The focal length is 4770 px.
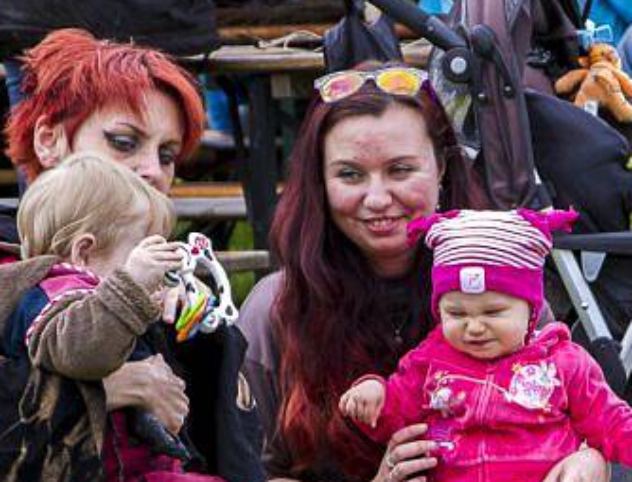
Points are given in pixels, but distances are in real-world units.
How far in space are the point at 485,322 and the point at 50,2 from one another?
5797mm

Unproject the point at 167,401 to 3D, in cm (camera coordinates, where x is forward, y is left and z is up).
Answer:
(761, 24, -26)

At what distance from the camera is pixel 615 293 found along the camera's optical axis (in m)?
10.1

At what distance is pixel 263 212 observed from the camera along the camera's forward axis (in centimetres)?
1563

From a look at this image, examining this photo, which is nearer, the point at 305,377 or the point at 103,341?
the point at 103,341

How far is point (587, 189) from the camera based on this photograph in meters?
10.2

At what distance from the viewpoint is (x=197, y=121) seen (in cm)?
873

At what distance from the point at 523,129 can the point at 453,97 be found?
16 cm

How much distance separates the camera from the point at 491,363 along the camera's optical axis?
8.96 metres

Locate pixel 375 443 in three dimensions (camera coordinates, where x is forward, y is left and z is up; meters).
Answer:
(9.38, -0.12, -0.40)

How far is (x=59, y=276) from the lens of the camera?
24.8 ft

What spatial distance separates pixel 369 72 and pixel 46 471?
7.47 ft

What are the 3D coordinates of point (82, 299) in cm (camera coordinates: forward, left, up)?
(720, 35, -9)

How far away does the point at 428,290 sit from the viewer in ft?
31.3

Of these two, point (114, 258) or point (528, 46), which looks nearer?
point (114, 258)

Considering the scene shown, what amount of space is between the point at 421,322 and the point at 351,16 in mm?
1091

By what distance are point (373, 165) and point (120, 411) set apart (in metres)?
1.81

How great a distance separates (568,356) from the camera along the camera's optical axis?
897cm

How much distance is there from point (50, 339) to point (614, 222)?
3117 millimetres

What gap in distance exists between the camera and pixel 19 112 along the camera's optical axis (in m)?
8.75
